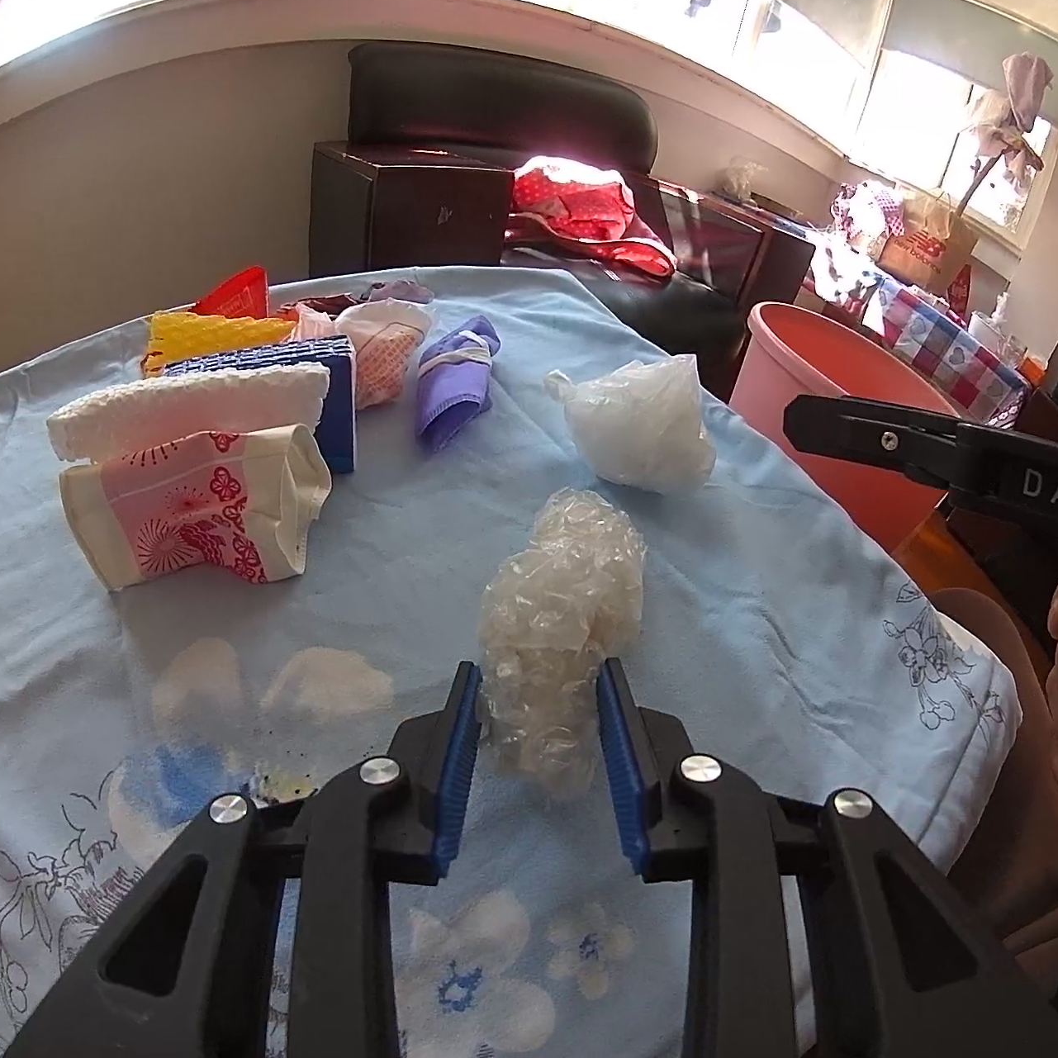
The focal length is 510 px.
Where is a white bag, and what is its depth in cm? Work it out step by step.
Location: (635, 421)
Edges: (572, 437), (702, 420)
Apparent size = √((702 − 572)² + (437 − 420)²) = 131 px
True size ≈ 5.3 cm
Depth = focal length × true size ÷ apparent size = 510 × 5.3 ÷ 131 = 20.6 cm
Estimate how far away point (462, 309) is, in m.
0.315
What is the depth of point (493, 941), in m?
0.096
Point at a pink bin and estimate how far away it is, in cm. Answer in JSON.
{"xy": [851, 369], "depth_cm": 41.0}
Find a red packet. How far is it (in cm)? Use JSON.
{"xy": [245, 295], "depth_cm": 22.5}
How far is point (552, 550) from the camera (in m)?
0.131
